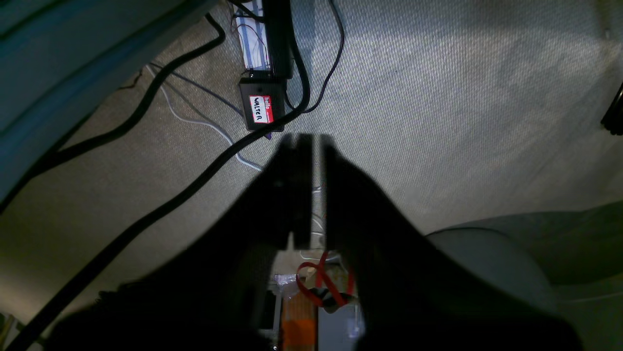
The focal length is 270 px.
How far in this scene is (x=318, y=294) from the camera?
129.1cm

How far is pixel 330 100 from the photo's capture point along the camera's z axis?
720 millimetres

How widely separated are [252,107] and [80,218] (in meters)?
1.035

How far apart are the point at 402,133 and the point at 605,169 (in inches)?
29.45

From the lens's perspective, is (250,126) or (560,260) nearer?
(250,126)

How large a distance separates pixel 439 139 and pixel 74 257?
177.4 centimetres

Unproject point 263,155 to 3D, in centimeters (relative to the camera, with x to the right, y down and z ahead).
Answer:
(-15.8, -6.5, 86.2)

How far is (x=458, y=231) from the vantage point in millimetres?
1141

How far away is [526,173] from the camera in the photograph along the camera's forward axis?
90.5 cm

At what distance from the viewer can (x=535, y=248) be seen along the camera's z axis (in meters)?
1.248

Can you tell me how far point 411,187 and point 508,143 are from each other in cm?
32.0

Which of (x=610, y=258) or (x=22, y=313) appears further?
(x=22, y=313)

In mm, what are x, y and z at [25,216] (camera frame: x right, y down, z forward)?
(-1215, 170, 1107)

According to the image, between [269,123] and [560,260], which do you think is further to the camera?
[560,260]

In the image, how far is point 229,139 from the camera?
2.670 feet

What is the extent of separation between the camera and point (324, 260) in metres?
1.324

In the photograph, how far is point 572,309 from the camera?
4.436 feet
